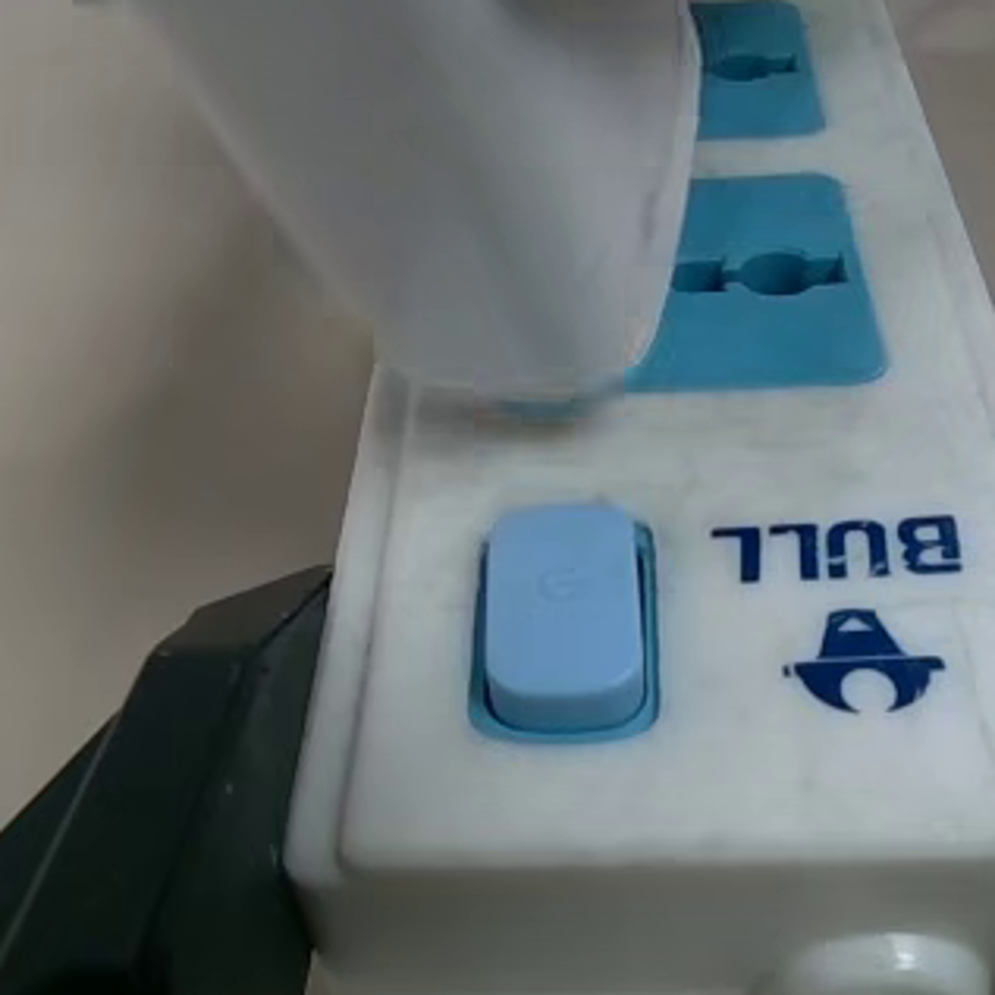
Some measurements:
Scanning the image from left to right, is the blue switch passed before the power strip?
A. yes
B. no
Answer: A
Tap the power strip on its right side, camera view. Does the power strip end up farther or closer, relative to the blue switch?
A. closer
B. farther
Answer: A
